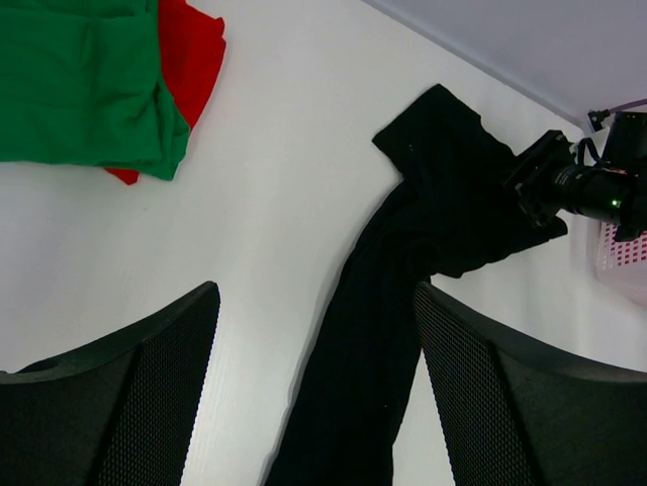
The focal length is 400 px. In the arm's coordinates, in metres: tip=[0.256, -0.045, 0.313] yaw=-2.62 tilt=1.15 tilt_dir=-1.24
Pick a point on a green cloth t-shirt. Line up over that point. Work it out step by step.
Green cloth t-shirt: at (86, 100)
Going straight down, the gripper lands at: (208, 324)
Offset right in the picture ≈ -0.132 m
Offset up in the picture ≈ 0.206 m
Picture right, in the arm's axes = (cos(yaw), sin(yaw)) = (cos(-2.62), sin(-2.62)) = (-0.867, -0.498)
Picture up, in the arm's axes = (-sin(yaw), cos(yaw)) = (0.498, -0.867)
Move = offset right × picture right + offset up × picture up = -0.132 × (-0.867, -0.498) + 0.206 × (0.498, -0.867) = (0.217, -0.113) m
Target = tip + move = (0.256, -0.045) + (0.217, -0.113) = (0.473, -0.158) m
Length of the move = √(0.217² + (-0.113)²) = 0.245 m
Lined up before the move (within 0.02 m)? 0.245 ≥ 0.02, so no
